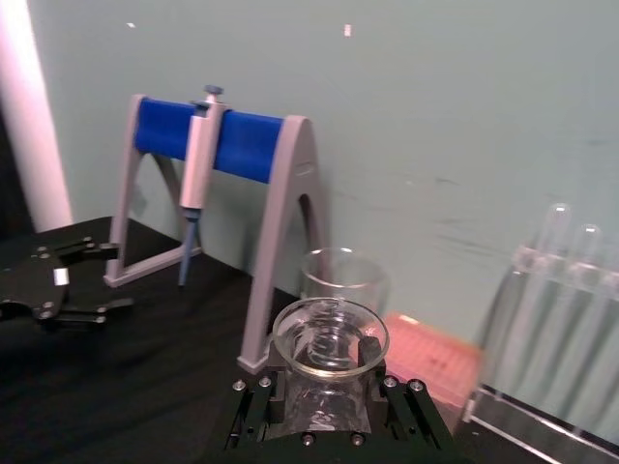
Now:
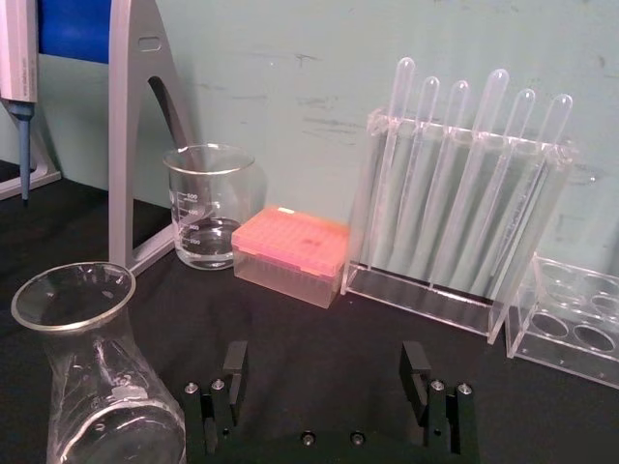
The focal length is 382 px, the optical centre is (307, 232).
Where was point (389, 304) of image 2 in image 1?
[516, 442]
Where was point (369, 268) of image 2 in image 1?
[497, 394]
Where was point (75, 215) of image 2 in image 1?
[212, 293]
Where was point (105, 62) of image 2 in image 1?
[267, 182]
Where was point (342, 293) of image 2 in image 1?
[466, 420]
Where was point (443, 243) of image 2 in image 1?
[588, 384]
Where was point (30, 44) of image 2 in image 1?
[209, 166]
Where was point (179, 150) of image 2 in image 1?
[313, 252]
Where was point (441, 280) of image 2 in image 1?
[583, 424]
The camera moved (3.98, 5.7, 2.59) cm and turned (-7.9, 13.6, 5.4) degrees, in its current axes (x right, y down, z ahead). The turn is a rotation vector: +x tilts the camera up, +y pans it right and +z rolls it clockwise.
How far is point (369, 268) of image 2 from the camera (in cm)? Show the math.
Same point in image 1: (497, 394)
Lens distortion: small
With the camera's turn undone = (497, 394) rotated by (7.9, -13.6, -5.4) degrees = (399, 312)
Disparity in y = 312 - 268 = 44 px
Pixels from centre = 312 - 232 = 80 px
Depth = (focal length * move down - pixels from centre * move ahead) / disparity = (382 * 5.7 - 80 * 2.59) / 44 = (2177.4 - 207.2) / 44 = 1970.2 / 44 = 44.8 cm
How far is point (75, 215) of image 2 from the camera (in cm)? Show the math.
Same point in image 1: (212, 293)
Lens distortion: small
With the camera's turn undone = (212, 293) rotated by (7.9, -13.6, -5.4) degrees = (114, 257)
Disparity in y = 257 - 215 = 42 px
Pixels from centre = 257 - 232 = 25 px
Depth = (focal length * move down - pixels from centre * move ahead) / disparity = (382 * 5.7 - 25 * 2.59) / 42 = (2177.4 - 64.75) / 42 = 2112.65 / 42 = 50.3 cm
